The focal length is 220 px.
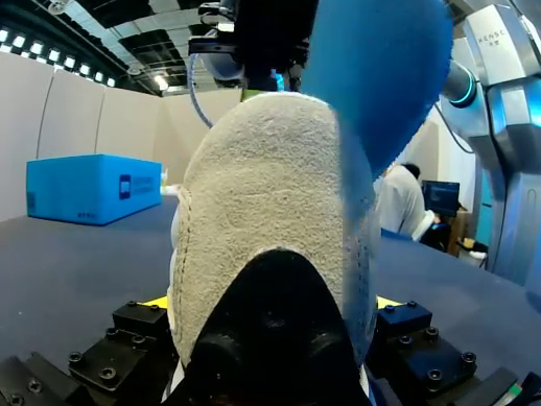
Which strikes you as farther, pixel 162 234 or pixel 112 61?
pixel 112 61

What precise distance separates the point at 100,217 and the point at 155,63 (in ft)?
18.19

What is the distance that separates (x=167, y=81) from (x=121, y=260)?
5995 millimetres

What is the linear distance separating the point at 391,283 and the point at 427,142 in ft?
9.71

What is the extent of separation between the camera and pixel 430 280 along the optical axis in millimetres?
207

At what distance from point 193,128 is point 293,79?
8.123ft

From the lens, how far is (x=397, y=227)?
90.2cm

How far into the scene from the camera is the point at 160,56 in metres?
3.84

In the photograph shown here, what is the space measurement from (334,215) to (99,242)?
0.35m

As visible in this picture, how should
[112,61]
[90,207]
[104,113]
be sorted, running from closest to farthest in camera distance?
[90,207] < [104,113] < [112,61]

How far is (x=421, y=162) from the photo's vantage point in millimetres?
2261

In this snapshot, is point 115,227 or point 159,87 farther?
point 159,87

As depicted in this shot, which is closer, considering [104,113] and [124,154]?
[104,113]

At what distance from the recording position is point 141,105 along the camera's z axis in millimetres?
2141

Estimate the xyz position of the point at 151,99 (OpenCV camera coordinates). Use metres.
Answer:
(-1.459, -1.277, 2.223)

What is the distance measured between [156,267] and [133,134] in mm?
2590

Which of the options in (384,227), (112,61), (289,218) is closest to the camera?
(289,218)

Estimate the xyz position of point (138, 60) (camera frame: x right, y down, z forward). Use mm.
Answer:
(-3092, -3356, 3663)

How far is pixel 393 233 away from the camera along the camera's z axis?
45.7 cm

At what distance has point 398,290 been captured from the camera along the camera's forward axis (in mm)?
191

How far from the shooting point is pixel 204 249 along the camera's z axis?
55 millimetres

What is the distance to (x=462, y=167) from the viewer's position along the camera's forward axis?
2036 mm

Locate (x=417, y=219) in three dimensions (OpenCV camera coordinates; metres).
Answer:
(0.701, 0.077, 0.888)
